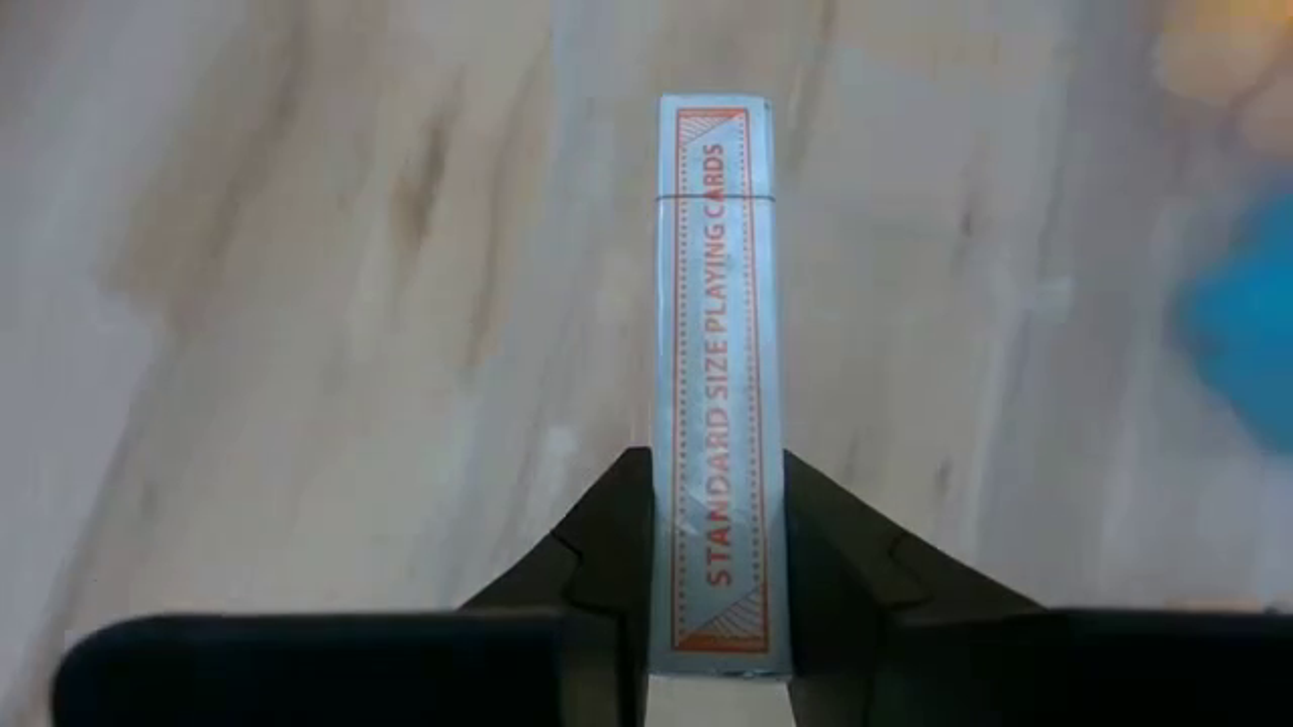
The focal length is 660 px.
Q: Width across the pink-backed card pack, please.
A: 1.7cm
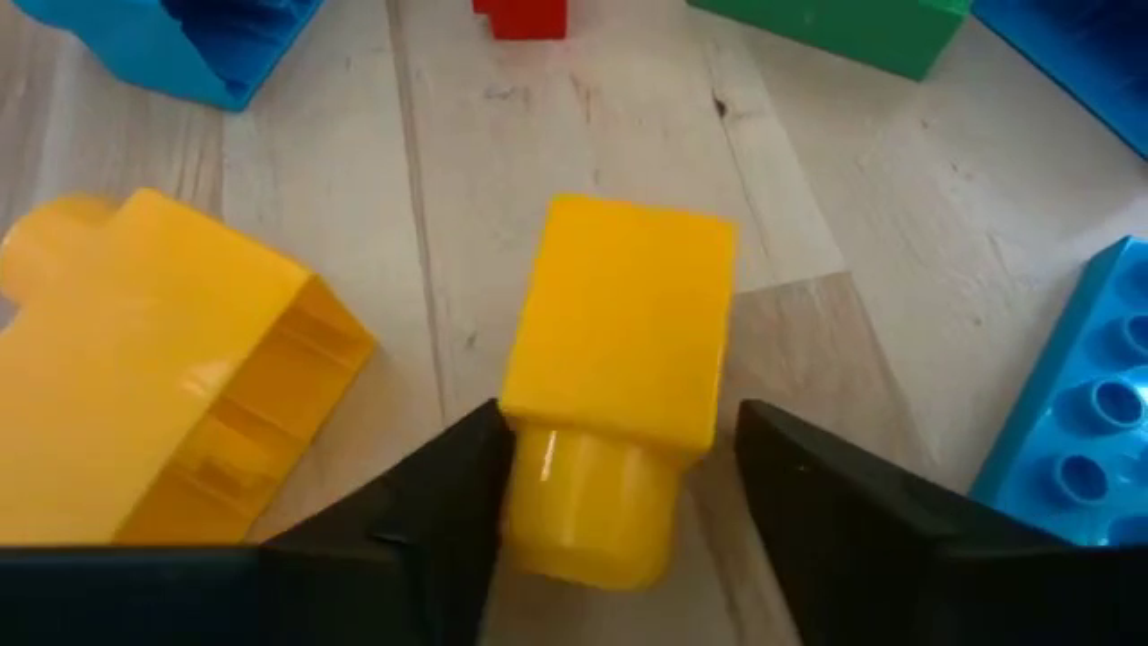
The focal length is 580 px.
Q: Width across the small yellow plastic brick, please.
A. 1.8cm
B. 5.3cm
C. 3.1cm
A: C. 3.1cm
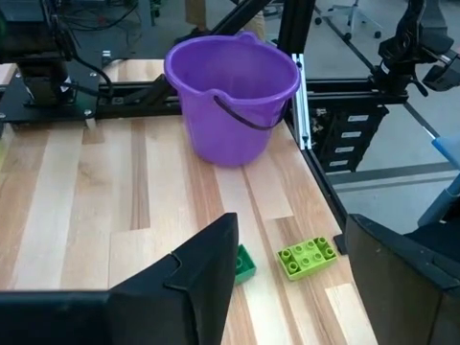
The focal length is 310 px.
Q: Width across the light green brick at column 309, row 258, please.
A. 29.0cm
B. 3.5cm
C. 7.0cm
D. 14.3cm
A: B. 3.5cm
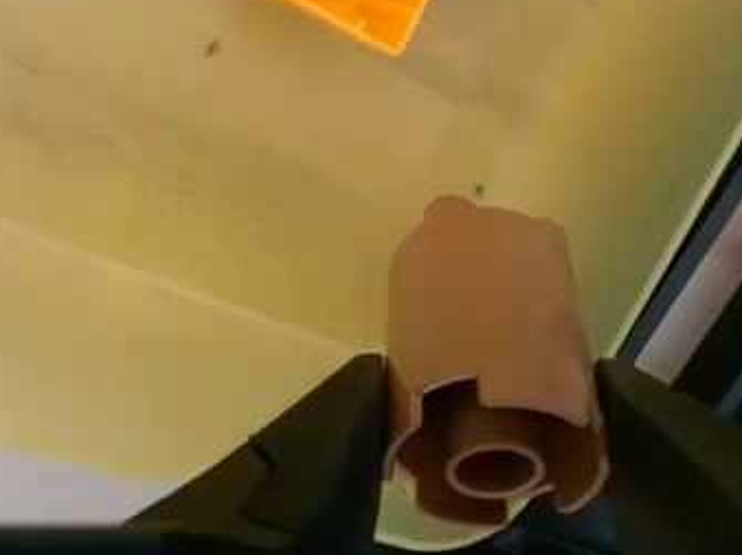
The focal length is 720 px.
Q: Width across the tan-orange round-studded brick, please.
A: 2.9cm
